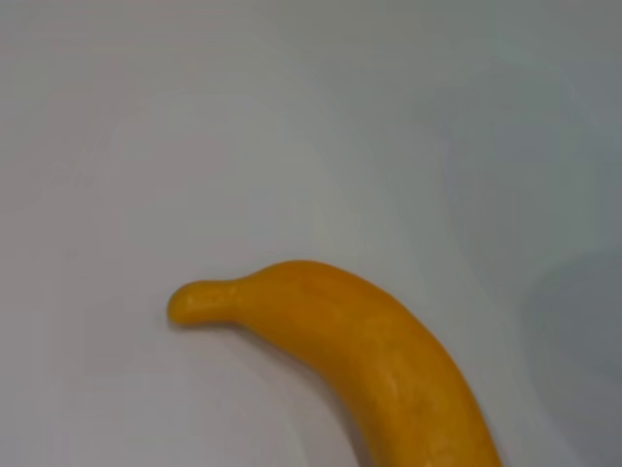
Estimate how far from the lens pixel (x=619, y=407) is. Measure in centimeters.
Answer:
About 19.5 centimeters.
